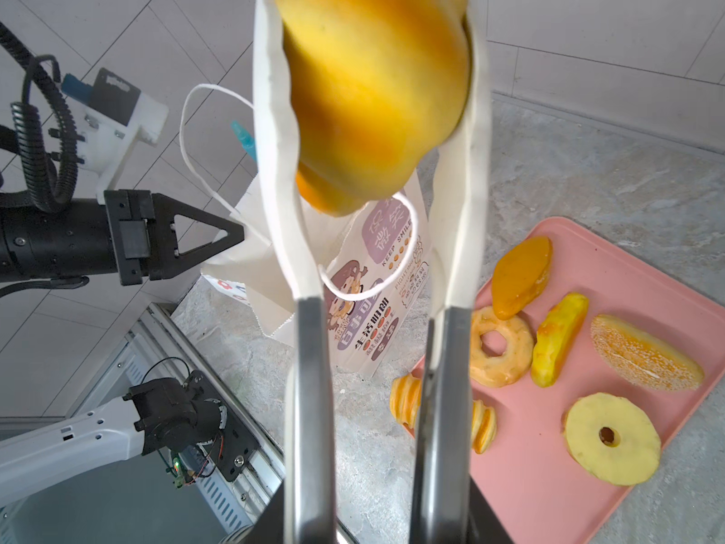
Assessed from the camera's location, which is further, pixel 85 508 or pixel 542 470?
pixel 85 508

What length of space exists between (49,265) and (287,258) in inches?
10.81

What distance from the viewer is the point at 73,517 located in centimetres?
56.0

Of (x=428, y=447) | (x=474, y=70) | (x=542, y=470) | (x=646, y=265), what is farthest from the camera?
(x=646, y=265)

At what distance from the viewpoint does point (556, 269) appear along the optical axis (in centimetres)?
43.9

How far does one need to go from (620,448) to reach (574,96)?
1.686 ft

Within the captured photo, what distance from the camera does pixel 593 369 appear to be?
378 millimetres

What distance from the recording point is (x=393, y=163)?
0.091m

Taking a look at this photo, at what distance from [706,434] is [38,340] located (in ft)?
3.375

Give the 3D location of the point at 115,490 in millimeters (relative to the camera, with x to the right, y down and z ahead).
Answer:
(-451, 374, 553)

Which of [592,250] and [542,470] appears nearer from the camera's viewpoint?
[542,470]

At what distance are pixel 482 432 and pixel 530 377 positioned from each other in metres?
0.101

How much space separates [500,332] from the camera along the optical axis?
0.416 meters

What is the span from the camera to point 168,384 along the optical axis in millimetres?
450

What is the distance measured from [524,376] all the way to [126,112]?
50.0 centimetres

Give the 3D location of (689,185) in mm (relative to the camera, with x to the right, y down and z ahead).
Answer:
(469, -115, 425)

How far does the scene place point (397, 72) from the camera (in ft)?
0.247

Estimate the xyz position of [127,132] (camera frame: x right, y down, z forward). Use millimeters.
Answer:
(-184, -102, 258)

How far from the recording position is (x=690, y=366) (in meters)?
0.307

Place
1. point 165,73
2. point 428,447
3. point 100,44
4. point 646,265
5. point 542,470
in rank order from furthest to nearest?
point 165,73
point 100,44
point 646,265
point 542,470
point 428,447

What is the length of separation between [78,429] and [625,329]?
656 mm

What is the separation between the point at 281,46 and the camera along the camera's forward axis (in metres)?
0.076

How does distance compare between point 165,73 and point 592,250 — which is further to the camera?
point 165,73
